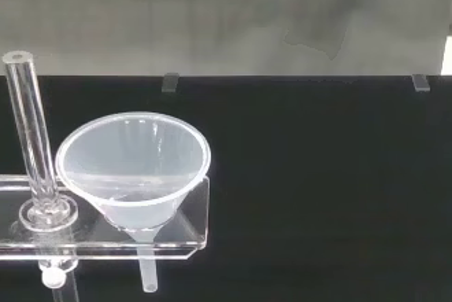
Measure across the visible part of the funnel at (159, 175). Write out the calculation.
True span ≈ 7.5 cm
Endpoints: (105, 217), (206, 141)
Span in pixels = √((206 − 105)² + (217 − 141)²) = 126 px
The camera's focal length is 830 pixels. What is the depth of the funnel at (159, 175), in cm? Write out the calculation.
Distance from the camera = focal length × true span / span in pixels = 830 × 7.5 / 126 = 49.4 cm
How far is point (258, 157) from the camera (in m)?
0.906
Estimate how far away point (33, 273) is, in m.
0.751
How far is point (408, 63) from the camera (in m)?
1.406
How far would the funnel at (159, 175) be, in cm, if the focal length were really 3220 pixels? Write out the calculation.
Distance from the camera = focal length × true span / span in pixels = 3220 × 7.5 / 126 = 191.7 cm
